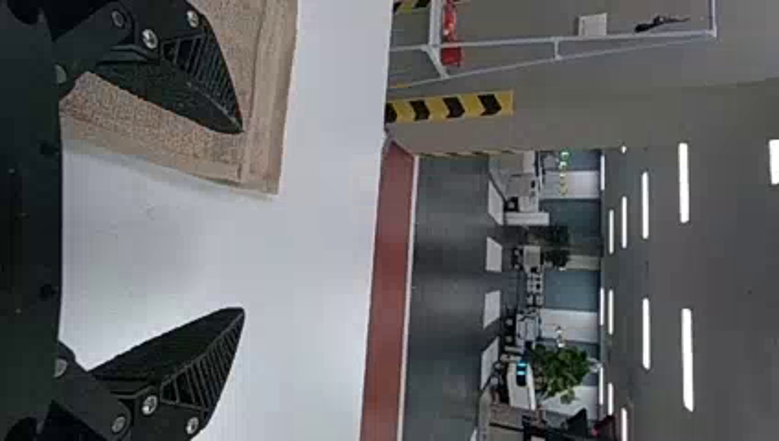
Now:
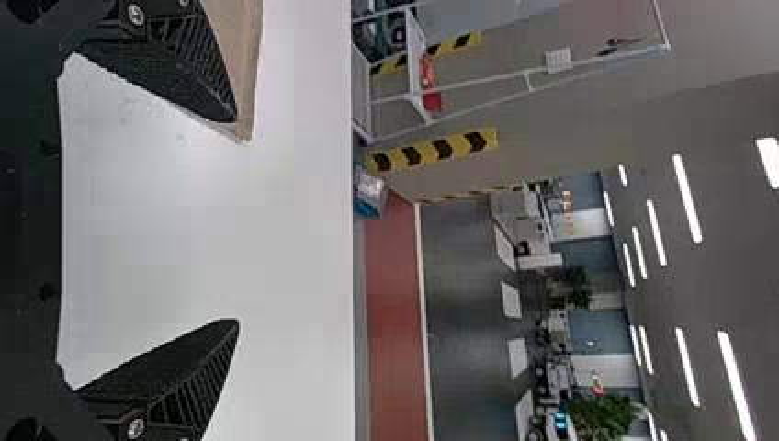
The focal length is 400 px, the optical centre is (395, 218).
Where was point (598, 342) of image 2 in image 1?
[566, 299]
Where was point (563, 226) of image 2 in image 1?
[554, 185]
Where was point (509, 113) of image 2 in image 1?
[530, 79]
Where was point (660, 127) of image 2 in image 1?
[682, 115]
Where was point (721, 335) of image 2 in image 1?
[685, 311]
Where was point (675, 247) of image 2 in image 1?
[660, 222]
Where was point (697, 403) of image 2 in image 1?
[647, 365]
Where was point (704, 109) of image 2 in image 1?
[733, 103]
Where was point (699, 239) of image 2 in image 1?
[685, 220]
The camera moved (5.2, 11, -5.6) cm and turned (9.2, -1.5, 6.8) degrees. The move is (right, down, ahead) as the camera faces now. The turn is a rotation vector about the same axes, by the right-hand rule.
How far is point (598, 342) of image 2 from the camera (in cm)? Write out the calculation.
In image 1: (566, 299)
Lens distortion: small
With the camera's turn undone = (566, 299) rotated by (-9.2, 1.5, -6.8) degrees = (599, 347)
Disparity in y = 347 − 342 = 5 px, too small to triangulate
Estimated depth ≈ 1251.2 cm
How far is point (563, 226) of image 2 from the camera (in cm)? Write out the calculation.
In image 1: (554, 185)
Lens distortion: small
With the camera's turn undone = (554, 185) rotated by (-9.2, 1.5, -6.8) degrees = (564, 230)
Disparity in y = 230 − 226 = 4 px, too small to triangulate
Estimated depth ≈ 1301.2 cm
